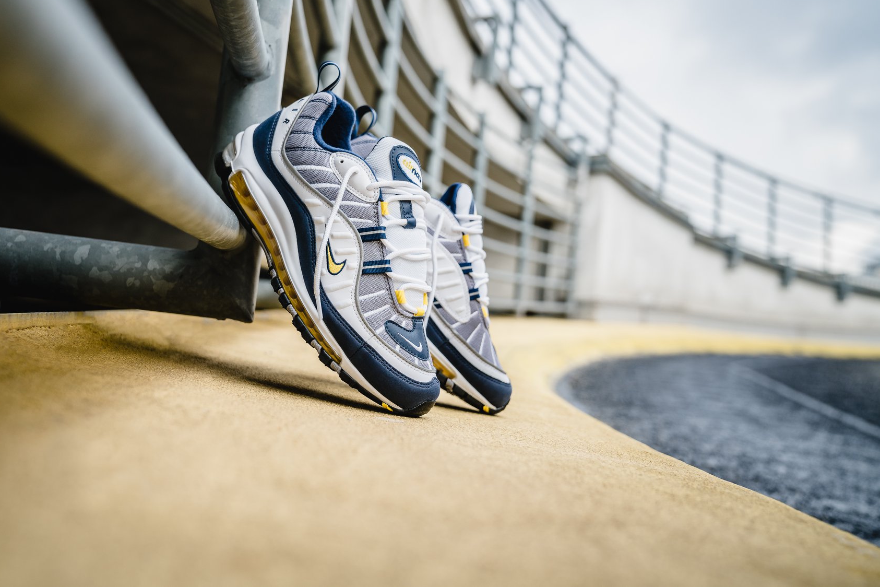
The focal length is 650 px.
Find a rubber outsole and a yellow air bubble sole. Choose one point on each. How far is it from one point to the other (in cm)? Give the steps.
Rubber outsole: pixel (291, 295), depth ≈ 54.6 cm
Yellow air bubble sole: pixel (276, 258), depth ≈ 55.2 cm
Gap in the image plane ≈ 3.4 cm
Depth gap = 55.2 − 54.6 = 0.6 cm
Total distance = √(gap in the image plane² + depth gap²) = √(3.4² + 0.6²) = 3.5 cm
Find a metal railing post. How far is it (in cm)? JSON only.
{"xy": [527, 207], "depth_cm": 274.6}
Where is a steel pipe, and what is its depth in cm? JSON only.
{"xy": [85, 274], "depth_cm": 55.7}
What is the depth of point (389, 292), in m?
0.553
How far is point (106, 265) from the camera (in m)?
0.559
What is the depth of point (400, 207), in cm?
58.1
